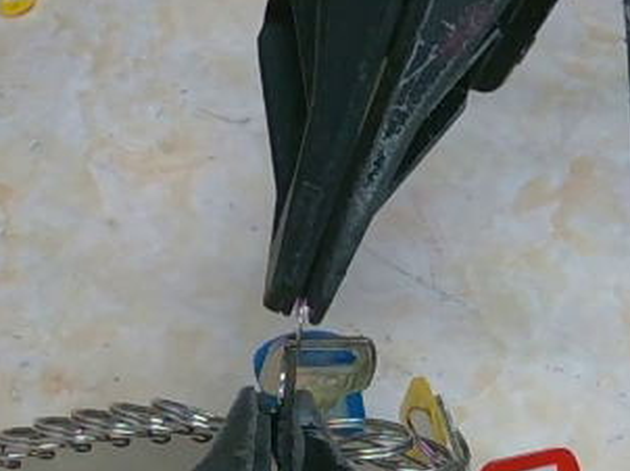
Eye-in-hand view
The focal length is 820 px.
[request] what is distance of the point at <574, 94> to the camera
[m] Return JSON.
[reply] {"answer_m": 0.409}
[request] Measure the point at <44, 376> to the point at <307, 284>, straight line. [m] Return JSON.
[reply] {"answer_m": 0.172}
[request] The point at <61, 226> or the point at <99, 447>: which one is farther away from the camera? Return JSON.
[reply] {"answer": "point at <61, 226>"}
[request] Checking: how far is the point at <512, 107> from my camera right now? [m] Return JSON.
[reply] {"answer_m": 0.403}
